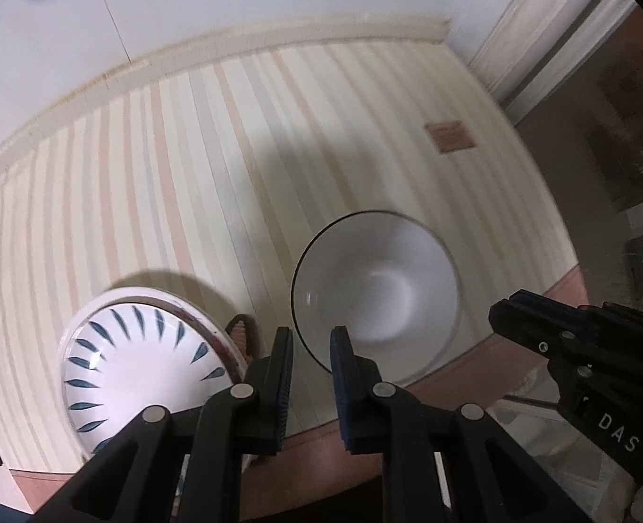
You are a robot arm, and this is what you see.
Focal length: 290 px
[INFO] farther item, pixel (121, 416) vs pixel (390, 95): Pixel (390, 95)
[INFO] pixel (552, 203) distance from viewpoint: 363 mm
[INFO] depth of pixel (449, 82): 376 mm
